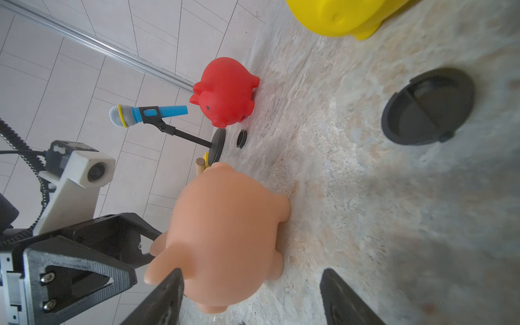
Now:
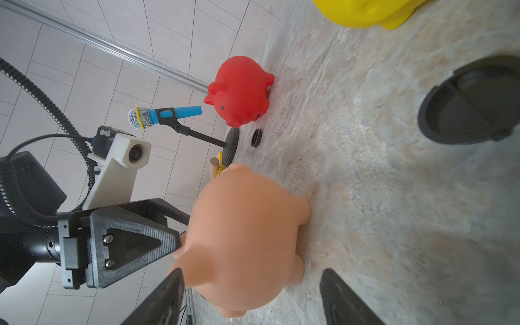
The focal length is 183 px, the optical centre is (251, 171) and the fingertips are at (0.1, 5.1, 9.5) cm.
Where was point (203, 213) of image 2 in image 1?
[185, 211]
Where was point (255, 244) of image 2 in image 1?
[236, 240]
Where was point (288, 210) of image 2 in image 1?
[269, 208]
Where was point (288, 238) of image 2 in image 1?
[268, 234]
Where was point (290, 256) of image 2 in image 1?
[270, 252]
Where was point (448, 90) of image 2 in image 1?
[406, 97]
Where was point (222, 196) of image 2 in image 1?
[204, 193]
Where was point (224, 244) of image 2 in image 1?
[205, 240]
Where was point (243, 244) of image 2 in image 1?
[224, 240]
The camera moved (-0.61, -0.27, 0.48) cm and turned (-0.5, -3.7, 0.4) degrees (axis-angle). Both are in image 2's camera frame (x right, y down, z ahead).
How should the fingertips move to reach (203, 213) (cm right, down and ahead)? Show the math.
In image 1: (185, 211)
Lens distortion: small
Corrected for the turn = (185, 211) rotated by (0.5, 3.7, -0.4) degrees = (198, 209)
Parallax in x = 198 - 203 = -5 px, too small to triangulate
Estimated depth ≈ 14.8 cm
Right of the camera ≈ -3.9 cm
Down from the camera ≈ 3.1 cm
From the fingertips = (right, down, depth) - fingertips = (-3.9, 3.1, 14.8) - (0.1, 5.1, 9.5) = (-4.0, -2.0, 5.3) cm
Is that point where the fingertips would close? no
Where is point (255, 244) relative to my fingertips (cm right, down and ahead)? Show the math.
In image 1: (236, 240)
Lens distortion: small
Corrected for the turn = (236, 240) rotated by (0.5, 3.7, -0.4) degrees = (248, 238)
Parallax in x = 248 - 255 = -7 px, too small to triangulate
Estimated depth ≈ 13.9 cm
Right of the camera ≈ 0.3 cm
Down from the camera ≈ 5.1 cm
From the fingertips = (right, down, depth) - fingertips = (0.3, 5.1, 13.9) - (0.1, 5.1, 9.5) = (0.2, 0.0, 4.4) cm
Is that point where the fingertips would close? no
